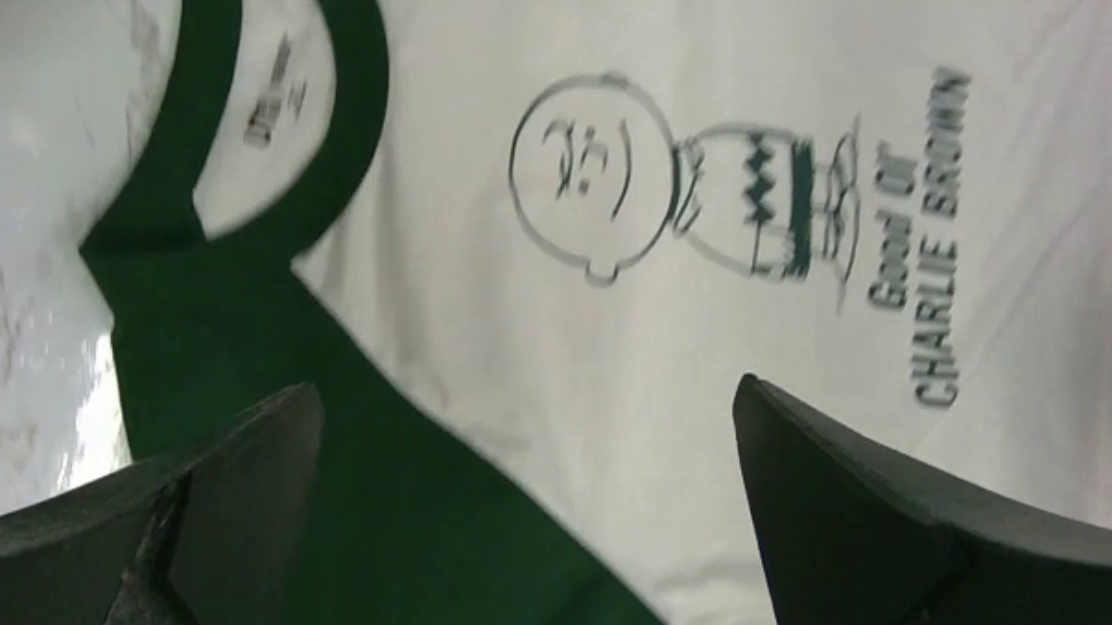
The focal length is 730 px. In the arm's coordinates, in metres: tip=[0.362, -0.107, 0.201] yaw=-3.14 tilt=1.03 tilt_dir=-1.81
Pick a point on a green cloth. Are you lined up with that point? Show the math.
Green cloth: pixel (450, 620)
Going straight down, the gripper lands at: (376, 391)
Error right in the picture ≈ 0.036 m
Error up in the picture ≈ -0.104 m
Picture right, in the arm's axes = (cos(yaw), sin(yaw)) = (cos(-3.14), sin(-3.14)) = (-1.000, -0.002)
Picture up, in the arm's axes = (-sin(yaw), cos(yaw)) = (0.002, -1.000)
Move = error right × picture right + error up × picture up = 0.036 × (-1.000, -0.002) + (-0.104) × (0.002, -1.000) = (-0.036, 0.104) m
Goal = tip + move = (0.362, -0.107) + (-0.036, 0.104) = (0.326, -0.003) m
Length of the move = √((-0.036)² + 0.104²) = 0.110 m
Lined up (within 0.02 m)? 0.110 ≥ 0.02, so no
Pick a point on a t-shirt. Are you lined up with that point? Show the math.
T-shirt: pixel (729, 122)
Going straight down, the gripper lands at: (376, 391)
Error right in the picture ≈ 0.185 m
Error up in the picture ≈ 0.144 m
Picture right, in the arm's axes = (cos(yaw), sin(yaw)) = (cos(-3.14), sin(-3.14)) = (-1.000, -0.002)
Picture up, in the arm's axes = (-sin(yaw), cos(yaw)) = (0.002, -1.000)
Move = error right × picture right + error up × picture up = 0.185 × (-1.000, -0.002) + 0.144 × (0.002, -1.000) = (-0.185, -0.144) m
Goal = tip + move = (0.362, -0.107) + (-0.185, -0.144) = (0.177, -0.251) m
Length of the move = √((-0.185)² + (-0.144)²) = 0.234 m
Lined up (within 0.02 m)? 0.234 ≥ 0.02, so no
